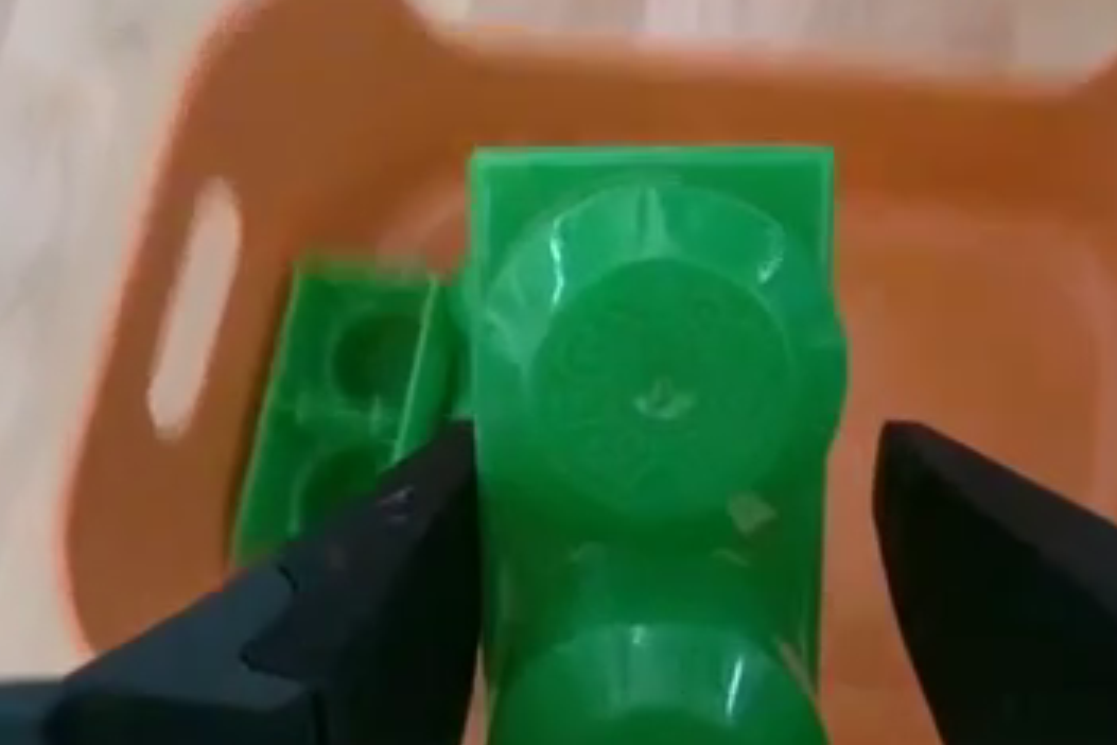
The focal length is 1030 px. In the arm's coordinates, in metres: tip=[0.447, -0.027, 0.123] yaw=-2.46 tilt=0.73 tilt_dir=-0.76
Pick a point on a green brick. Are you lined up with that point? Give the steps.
Green brick: pixel (653, 415)
Where the gripper would land if lowered straight down: (683, 489)
Error right in the picture ≈ -0.001 m
Error up in the picture ≈ 0.000 m
Picture right, in the arm's axes = (cos(yaw), sin(yaw)) = (cos(-2.46), sin(-2.46)) = (-0.777, -0.630)
Picture up, in the arm's axes = (-sin(yaw), cos(yaw)) = (0.630, -0.777)
Move = error right × picture right + error up × picture up = -0.001 × (-0.777, -0.630) + 0.000 × (0.630, -0.777) = (0.001, 0.001) m
Goal = tip + move = (0.447, -0.027) + (0.001, 0.001) = (0.448, -0.026) m
Distance to move = √(0.001² + 0.001²) = 0.001 m
Lined up (within 0.02 m)? 0.001 < 0.02, so yes
